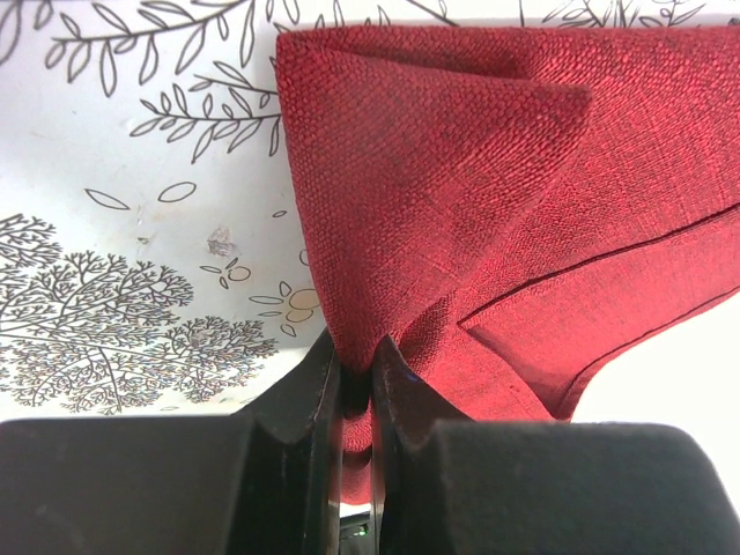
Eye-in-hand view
true distance the spot at pixel (650, 101) to the spot at pixel (585, 194) ... 29 millimetres
3D dist the spot at pixel (523, 168) to the spot at pixel (153, 46) ... 69 millimetres
camera proximity the spot at pixel (256, 448) vs the spot at pixel (153, 46) ... the spot at pixel (256, 448)
the spot at pixel (585, 194) distance to camera ... 123 millimetres
which farther the spot at pixel (283, 50) or the spot at pixel (523, 168) ... the spot at pixel (523, 168)
distance camera to the spot at pixel (281, 297) ... 125 millimetres
